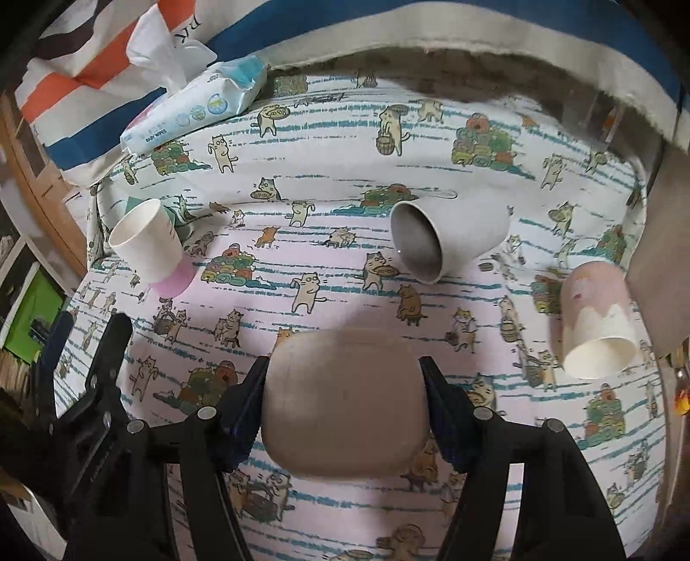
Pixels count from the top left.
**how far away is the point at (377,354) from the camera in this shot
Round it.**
Along the camera's viewing axis, the point at (377,354) is 10 cm out.

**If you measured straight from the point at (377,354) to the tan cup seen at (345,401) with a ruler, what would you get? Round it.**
The actual distance between the point at (377,354) and the tan cup seen at (345,401) is close to 2 cm.

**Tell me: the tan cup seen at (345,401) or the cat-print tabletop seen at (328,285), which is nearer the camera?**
The nearer to the camera, of the tan cup seen at (345,401) and the cat-print tabletop seen at (328,285), is the tan cup.

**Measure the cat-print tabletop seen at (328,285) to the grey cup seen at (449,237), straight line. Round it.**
The grey cup seen at (449,237) lies at a distance from the cat-print tabletop seen at (328,285) of about 13 cm.

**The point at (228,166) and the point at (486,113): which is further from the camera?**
Of the point at (228,166) and the point at (486,113), the one with the larger depth is the point at (228,166).

